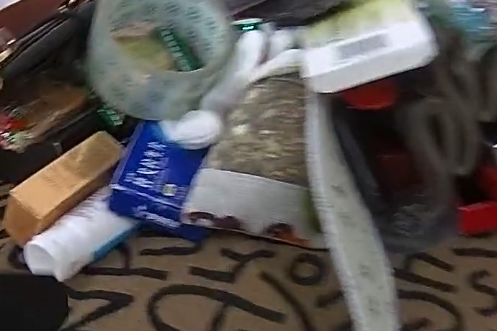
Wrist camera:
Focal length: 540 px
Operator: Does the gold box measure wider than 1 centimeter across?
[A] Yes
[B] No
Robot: A
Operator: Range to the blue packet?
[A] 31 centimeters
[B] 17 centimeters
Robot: A
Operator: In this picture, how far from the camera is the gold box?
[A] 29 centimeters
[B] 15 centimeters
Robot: A
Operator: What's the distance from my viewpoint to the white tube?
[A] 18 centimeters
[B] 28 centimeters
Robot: B
